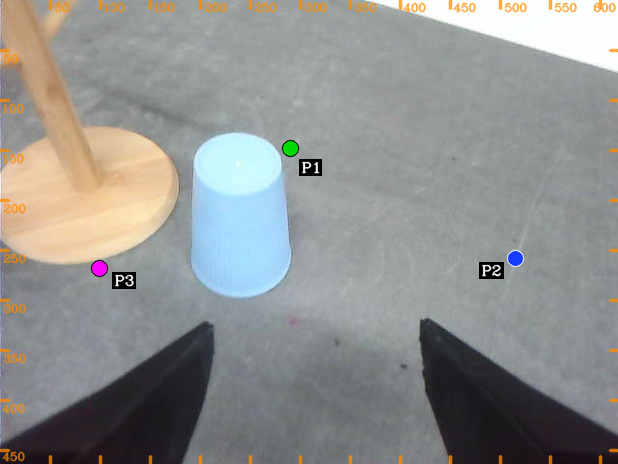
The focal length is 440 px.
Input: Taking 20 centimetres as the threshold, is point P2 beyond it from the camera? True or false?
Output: True
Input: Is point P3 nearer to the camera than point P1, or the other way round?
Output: point P3
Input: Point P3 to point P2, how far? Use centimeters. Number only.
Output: 36.0
